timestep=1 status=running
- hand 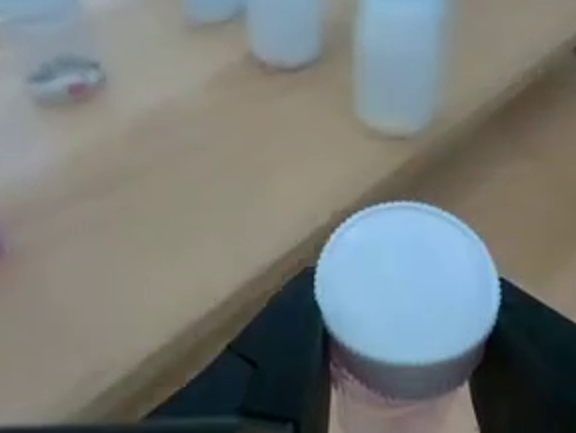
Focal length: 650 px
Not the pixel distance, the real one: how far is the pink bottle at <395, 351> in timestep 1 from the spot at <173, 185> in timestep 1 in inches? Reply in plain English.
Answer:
7.2 inches or so.
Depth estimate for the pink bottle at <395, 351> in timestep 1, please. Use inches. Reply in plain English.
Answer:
Its depth is about 3.4 inches.
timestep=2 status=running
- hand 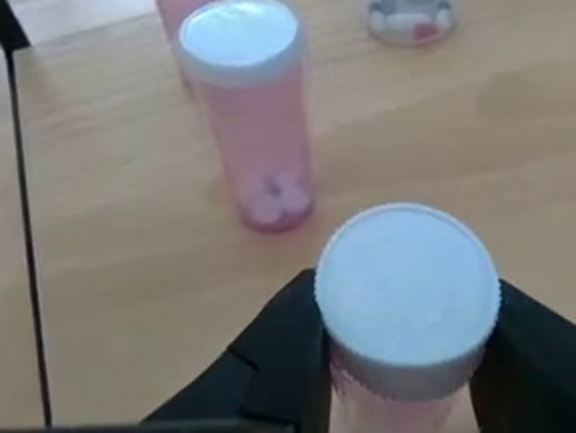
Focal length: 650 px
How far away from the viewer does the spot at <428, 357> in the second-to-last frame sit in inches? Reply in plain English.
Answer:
Depth: 3.4 inches.
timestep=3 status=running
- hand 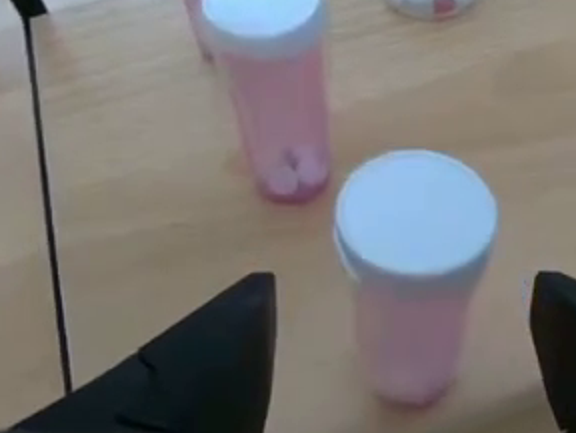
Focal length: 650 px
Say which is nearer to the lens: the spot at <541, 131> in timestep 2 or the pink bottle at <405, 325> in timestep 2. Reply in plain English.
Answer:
Should be the pink bottle at <405, 325> in timestep 2.
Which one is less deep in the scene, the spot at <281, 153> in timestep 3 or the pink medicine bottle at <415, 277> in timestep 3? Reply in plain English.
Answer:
That would be the pink medicine bottle at <415, 277> in timestep 3.
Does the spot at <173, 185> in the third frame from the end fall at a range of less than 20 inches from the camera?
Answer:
yep
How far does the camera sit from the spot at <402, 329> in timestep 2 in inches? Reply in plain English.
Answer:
It's about 3.4 inches away.
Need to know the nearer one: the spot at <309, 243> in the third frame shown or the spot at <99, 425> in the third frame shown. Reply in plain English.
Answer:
The spot at <99, 425> in the third frame shown, it seems.
